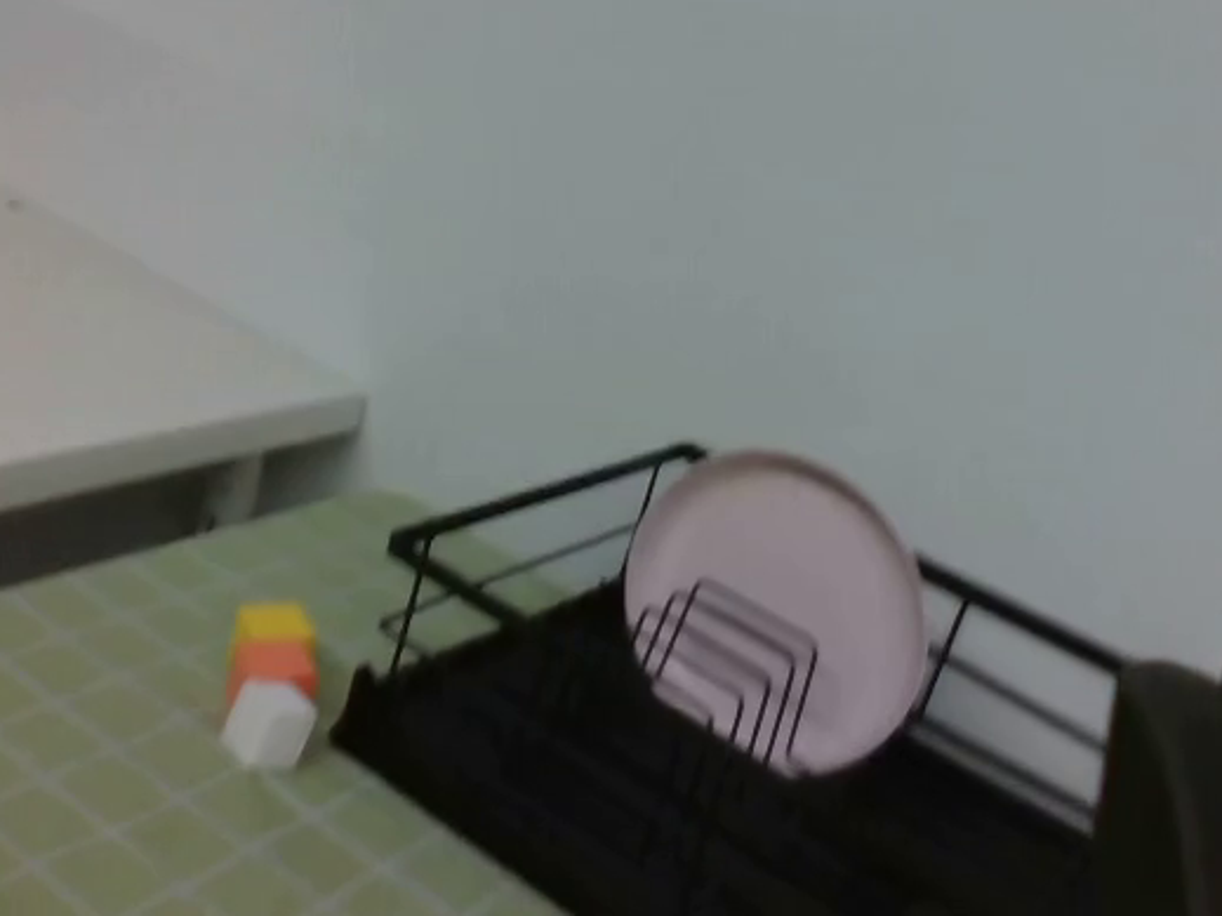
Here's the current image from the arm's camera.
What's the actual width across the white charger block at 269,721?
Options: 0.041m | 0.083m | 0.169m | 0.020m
0.041m
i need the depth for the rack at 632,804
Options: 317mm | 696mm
696mm
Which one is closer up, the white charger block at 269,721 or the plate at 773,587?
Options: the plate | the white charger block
the white charger block
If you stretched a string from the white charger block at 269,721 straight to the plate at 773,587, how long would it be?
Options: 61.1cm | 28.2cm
28.2cm
